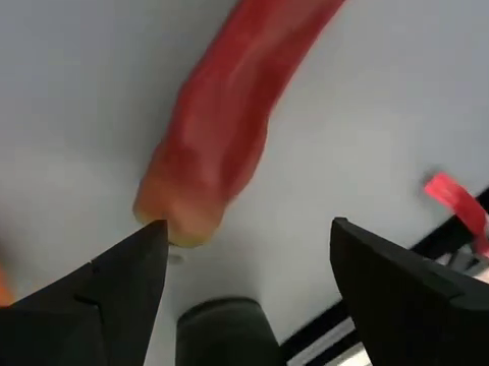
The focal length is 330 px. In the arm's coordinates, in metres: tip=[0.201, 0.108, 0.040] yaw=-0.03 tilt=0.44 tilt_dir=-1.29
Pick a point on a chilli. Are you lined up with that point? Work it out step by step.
Chilli: pixel (218, 121)
Going straight down, the gripper lands at: (240, 167)
Offset right in the image ≈ -0.009 m
Offset up in the image ≈ 0.020 m
Image right, in the arm's axes = (cos(yaw), sin(yaw)) = (cos(-0.03), sin(-0.03)) = (1.000, -0.030)
Image up, in the arm's axes = (-sin(yaw), cos(yaw)) = (0.030, 1.000)
Move = offset right * image right + offset up * image up = -0.009 * (1.000, -0.030) + 0.020 * (0.030, 1.000) = (-0.008, 0.020) m
Target = tip + move = (0.201, 0.108) + (-0.008, 0.020) = (0.193, 0.128) m
Length of the move = sqrt((-0.008)^2 + 0.020^2) = 0.022 m
Lined up (within 0.02 m)? 0.022 >= 0.02, so no
